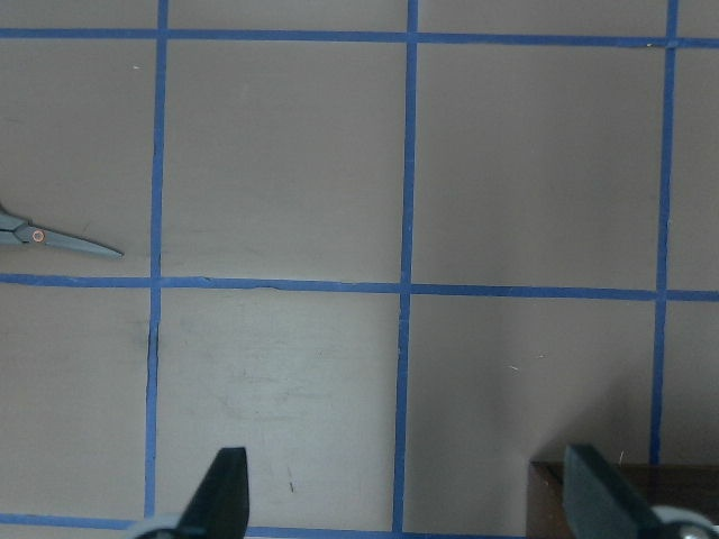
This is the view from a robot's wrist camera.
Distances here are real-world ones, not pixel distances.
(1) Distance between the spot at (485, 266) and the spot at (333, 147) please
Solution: 18.5 centimeters
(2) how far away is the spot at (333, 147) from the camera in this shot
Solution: 49.9 centimeters
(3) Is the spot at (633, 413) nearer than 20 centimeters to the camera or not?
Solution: nope
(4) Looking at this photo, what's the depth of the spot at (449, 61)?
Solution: 49.6 centimeters
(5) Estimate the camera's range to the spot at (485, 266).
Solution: 49.5 centimeters
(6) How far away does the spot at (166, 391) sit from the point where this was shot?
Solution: 50.3 centimeters
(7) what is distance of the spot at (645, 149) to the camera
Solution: 49.1 centimeters
